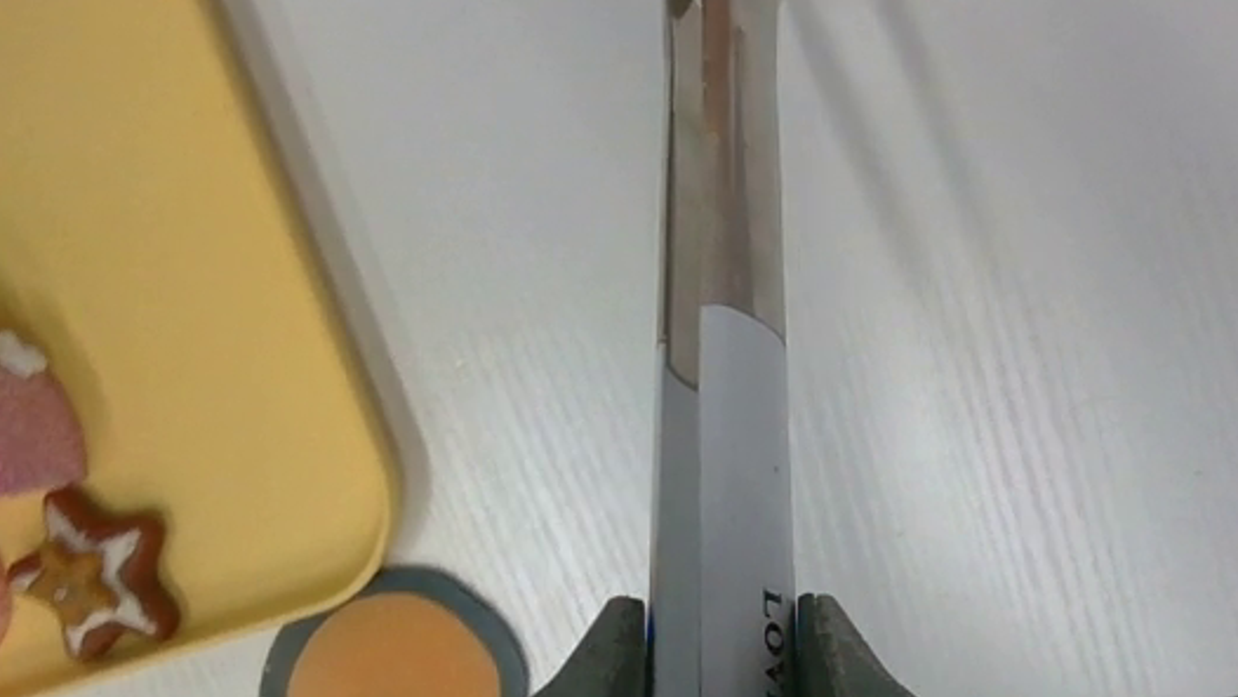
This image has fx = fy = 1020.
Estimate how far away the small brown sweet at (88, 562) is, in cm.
30.0
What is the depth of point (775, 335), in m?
0.150
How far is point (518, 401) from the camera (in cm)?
27.9
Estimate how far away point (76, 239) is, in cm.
28.2
